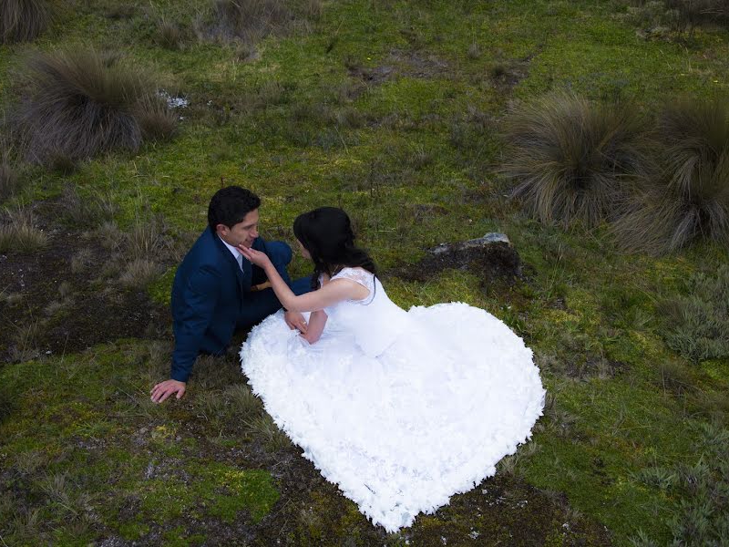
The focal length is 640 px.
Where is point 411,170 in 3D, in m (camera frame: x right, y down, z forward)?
(0.47, -1.03, 6.47)

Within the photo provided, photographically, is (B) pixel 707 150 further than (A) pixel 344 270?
Yes

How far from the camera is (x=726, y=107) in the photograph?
5.94 m

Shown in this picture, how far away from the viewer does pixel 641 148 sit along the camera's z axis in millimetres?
6021

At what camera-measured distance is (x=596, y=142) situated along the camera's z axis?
6016mm

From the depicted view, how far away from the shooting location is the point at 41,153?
21.4 ft

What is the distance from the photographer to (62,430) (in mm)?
3739

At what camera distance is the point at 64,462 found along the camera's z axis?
3545mm

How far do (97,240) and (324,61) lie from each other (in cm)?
425

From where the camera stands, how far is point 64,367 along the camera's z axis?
420 cm

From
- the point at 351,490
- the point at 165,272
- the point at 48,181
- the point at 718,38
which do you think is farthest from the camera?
the point at 718,38

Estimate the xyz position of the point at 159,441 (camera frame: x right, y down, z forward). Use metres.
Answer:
(-1.17, 0.96, 3.71)

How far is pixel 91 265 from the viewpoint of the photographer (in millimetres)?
5250

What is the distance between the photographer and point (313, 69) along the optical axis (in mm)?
8309

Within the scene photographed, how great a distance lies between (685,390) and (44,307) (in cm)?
455

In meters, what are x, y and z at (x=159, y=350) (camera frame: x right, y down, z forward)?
(-1.37, 0.52, 4.33)

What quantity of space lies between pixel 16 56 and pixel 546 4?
7.58 m

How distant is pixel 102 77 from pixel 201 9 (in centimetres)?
317

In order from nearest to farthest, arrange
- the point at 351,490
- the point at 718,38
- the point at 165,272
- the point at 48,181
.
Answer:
the point at 351,490, the point at 165,272, the point at 48,181, the point at 718,38

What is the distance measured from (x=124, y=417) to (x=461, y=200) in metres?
3.62

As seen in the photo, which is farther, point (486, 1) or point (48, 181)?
point (486, 1)

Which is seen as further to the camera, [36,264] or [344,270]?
[36,264]

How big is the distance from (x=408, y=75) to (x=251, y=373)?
5333 mm
